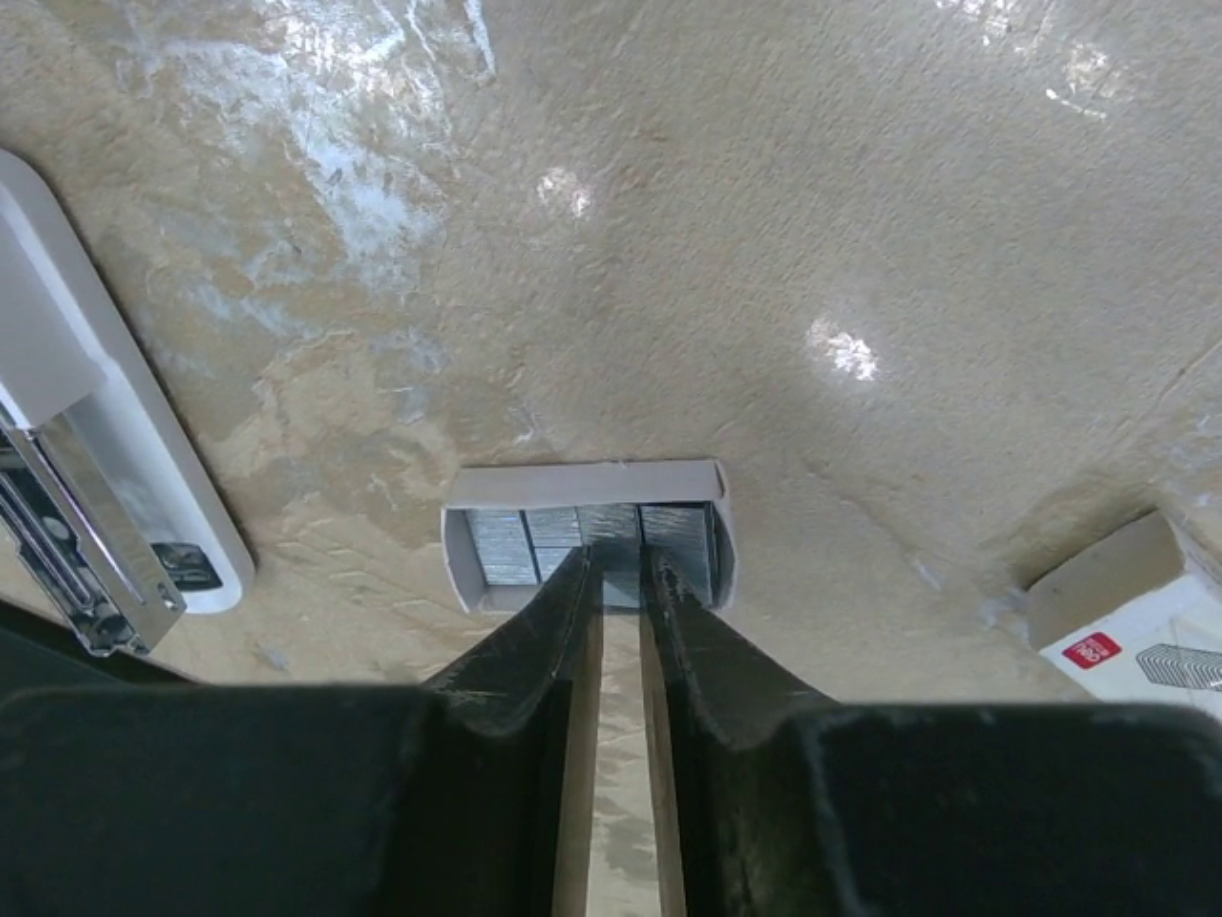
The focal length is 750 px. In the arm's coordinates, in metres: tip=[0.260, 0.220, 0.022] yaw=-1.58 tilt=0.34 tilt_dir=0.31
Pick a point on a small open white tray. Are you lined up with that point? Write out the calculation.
Small open white tray: pixel (587, 490)
Going straight down, the gripper lands at: (623, 540)
Offset right in the picture ≈ -0.007 m
Offset up in the picture ≈ 0.012 m
Picture right, in the arm's axes = (cos(yaw), sin(yaw)) = (cos(-1.58), sin(-1.58)) = (-0.009, -1.000)
Picture up, in the arm's axes = (-sin(yaw), cos(yaw)) = (1.000, -0.009)
Move = offset right × picture right + offset up × picture up = -0.007 × (-0.009, -1.000) + 0.012 × (1.000, -0.009) = (0.012, 0.007) m
Goal = tip + move = (0.260, 0.220) + (0.012, 0.007) = (0.272, 0.227) m
Length of the move = √(0.012² + 0.007²) = 0.014 m
Lined up (within 0.02 m)? 0.014 < 0.02, so yes
